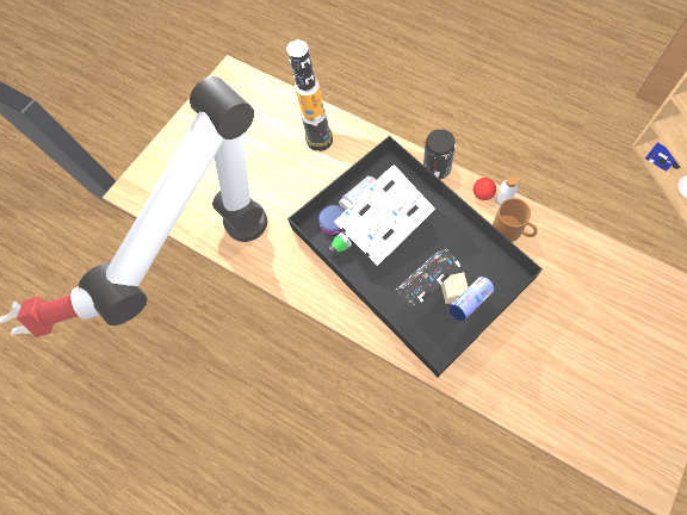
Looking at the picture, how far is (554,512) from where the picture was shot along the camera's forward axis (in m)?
2.000

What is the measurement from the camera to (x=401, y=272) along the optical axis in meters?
1.475

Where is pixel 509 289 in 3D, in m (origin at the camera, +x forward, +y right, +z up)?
(1.424, 0.468, -0.089)

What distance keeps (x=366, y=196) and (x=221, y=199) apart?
1.307 ft

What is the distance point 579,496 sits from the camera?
2009 mm

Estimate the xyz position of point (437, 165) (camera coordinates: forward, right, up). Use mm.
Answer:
(1492, 274, 270)

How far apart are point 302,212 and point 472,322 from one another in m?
0.575

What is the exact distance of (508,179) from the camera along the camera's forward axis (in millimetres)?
1419

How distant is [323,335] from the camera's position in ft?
7.737

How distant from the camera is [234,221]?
56.87 inches

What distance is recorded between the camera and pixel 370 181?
4.949 feet

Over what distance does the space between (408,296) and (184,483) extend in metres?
1.436

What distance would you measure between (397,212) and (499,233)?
0.947 ft

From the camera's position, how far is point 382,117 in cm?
275.8

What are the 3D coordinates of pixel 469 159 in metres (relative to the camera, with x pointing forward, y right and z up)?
(2.616, 0.647, 0.506)

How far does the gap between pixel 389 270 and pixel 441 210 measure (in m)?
0.246

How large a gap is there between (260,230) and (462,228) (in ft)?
1.930

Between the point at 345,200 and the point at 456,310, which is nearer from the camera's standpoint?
the point at 456,310

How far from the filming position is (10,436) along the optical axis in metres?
2.340
